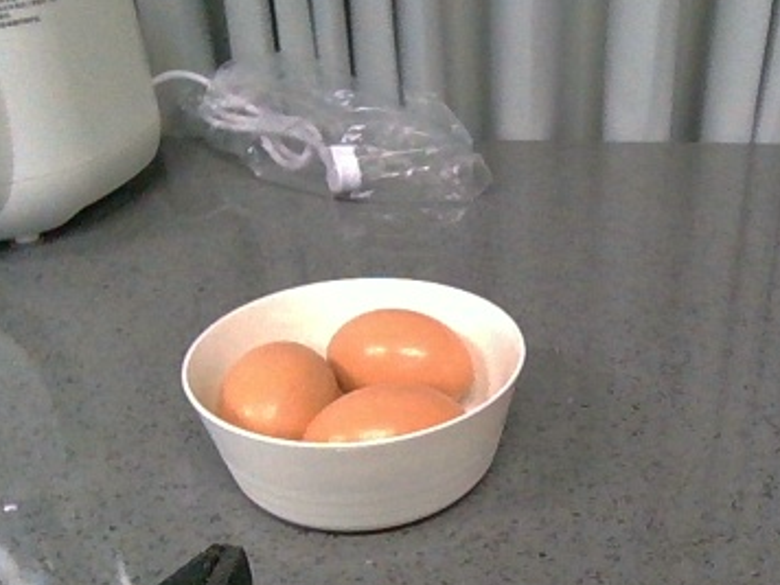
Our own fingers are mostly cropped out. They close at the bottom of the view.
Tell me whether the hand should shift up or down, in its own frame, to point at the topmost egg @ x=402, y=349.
down
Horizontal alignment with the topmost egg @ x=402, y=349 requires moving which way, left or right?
left
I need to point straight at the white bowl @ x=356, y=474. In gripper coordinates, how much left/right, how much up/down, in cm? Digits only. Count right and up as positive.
(-5.8, -9.0)
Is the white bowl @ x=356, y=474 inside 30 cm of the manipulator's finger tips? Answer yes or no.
Yes
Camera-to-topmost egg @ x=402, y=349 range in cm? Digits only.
33.1
